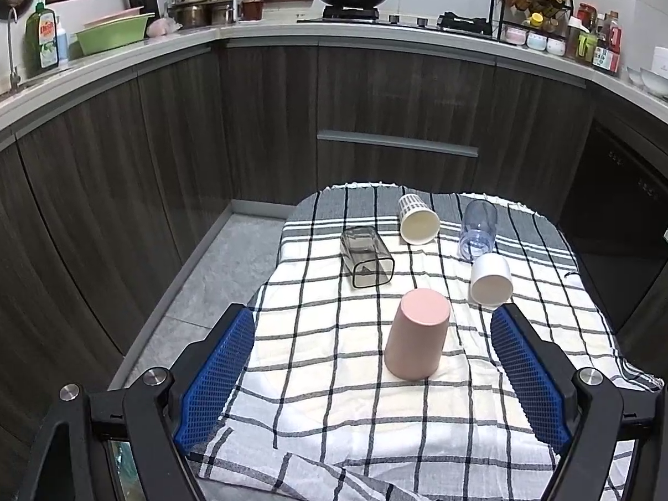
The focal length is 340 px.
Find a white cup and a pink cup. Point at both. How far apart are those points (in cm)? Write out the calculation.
White cup: pixel (418, 221), depth: about 61.2 cm
Pink cup: pixel (418, 334), depth: about 35.5 cm
Difference across the image: about 12.3 cm
Depth difference = 61.2 - 35.5 = 25.7 cm
Total distance = sqrt(difference across the image^2 + depth difference^2) = sqrt(12.3^2 + 25.7^2) = 28.5 cm
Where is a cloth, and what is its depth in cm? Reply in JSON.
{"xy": [442, 456], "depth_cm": 31.8}
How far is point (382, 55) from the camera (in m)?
1.030
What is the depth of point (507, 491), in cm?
27.2
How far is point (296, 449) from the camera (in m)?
0.301
